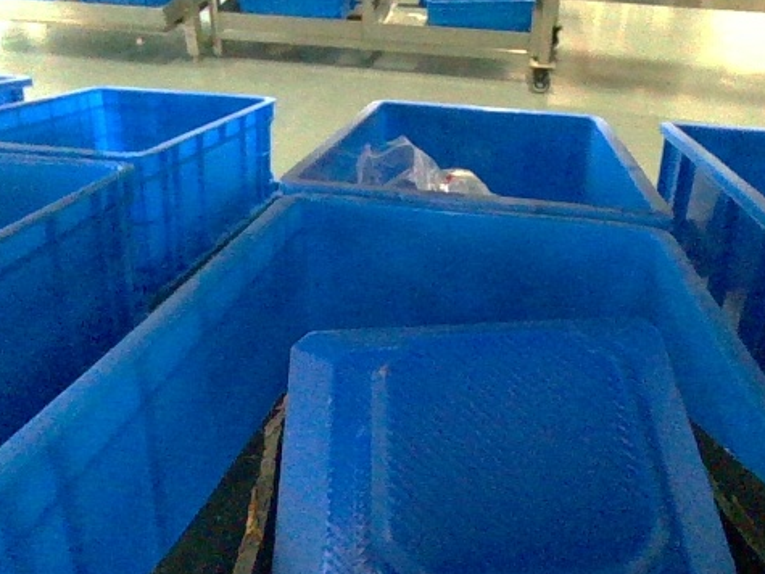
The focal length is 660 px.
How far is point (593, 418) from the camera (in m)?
0.07
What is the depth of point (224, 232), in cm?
88.1
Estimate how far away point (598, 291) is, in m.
0.54
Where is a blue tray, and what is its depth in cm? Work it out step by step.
Pixel: (496, 476)
Opposite edges: (281, 474), (706, 474)
Span in the image = 706 − 281 = 425 px
True span ≈ 4.4 cm
Distance from the camera = focal length × true span ÷ span in the image = 660 × 4.4 ÷ 425 = 6.8 cm
